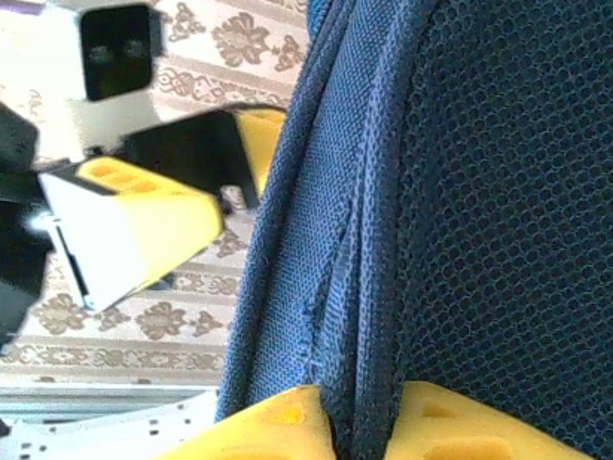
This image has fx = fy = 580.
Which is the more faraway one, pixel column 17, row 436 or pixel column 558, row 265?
It would be pixel column 17, row 436.

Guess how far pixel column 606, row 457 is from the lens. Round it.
That's 0.10 m.

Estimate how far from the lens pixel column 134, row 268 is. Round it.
Around 0.22 m.

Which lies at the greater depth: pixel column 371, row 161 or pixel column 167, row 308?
Pixel column 167, row 308 is more distant.

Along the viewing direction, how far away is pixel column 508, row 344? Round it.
Pixel column 508, row 344 sits about 0.10 m away.

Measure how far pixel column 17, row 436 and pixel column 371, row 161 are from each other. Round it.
Roughly 0.54 m.

